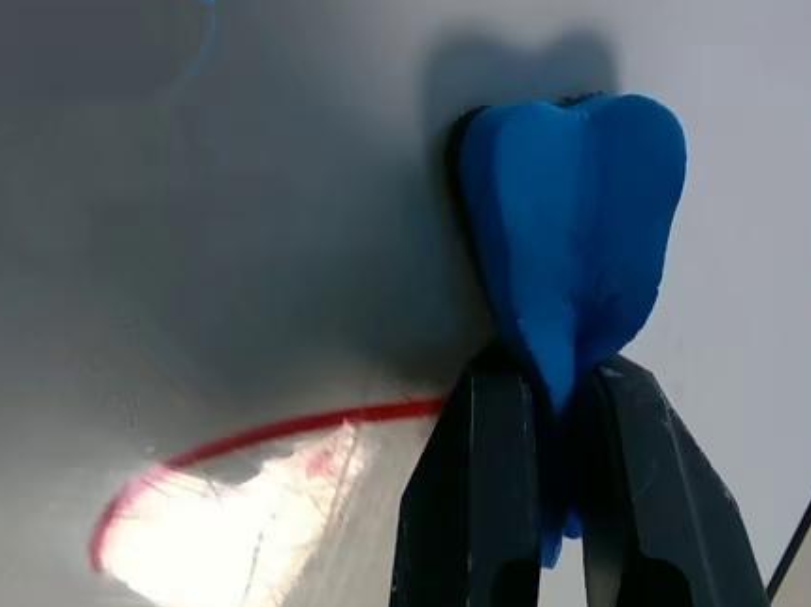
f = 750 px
How wide must the gripper open to fit around the bright blue eraser block? (in centimeters) Leave out the unit.
Answer: 3.0
